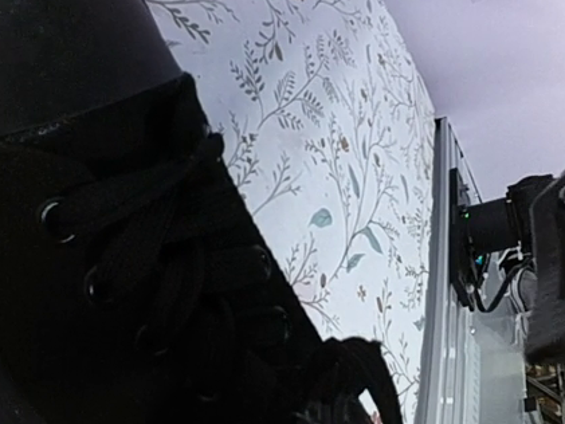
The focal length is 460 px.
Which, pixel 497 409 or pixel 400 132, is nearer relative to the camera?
pixel 400 132

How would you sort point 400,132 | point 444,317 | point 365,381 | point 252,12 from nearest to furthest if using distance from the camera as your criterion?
1. point 365,381
2. point 252,12
3. point 444,317
4. point 400,132

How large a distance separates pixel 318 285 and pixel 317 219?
1.43 inches

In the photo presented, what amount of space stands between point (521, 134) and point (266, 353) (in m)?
0.704

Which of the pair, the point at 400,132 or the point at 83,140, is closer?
the point at 83,140

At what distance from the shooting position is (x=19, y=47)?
78mm

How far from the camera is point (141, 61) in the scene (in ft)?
0.333

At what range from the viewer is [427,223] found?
16.68 inches

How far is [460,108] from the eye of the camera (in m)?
0.658

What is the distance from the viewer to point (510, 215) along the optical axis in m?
0.481

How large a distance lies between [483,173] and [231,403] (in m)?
0.752

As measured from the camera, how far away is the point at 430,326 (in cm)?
36.1

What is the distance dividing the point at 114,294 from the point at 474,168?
0.751 m

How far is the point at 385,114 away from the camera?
0.395m

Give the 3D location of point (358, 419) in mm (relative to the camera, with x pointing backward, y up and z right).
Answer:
(-82, -41, 14)

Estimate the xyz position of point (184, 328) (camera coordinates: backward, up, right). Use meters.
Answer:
(-0.095, -0.025, -0.021)

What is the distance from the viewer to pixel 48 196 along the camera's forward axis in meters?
0.080
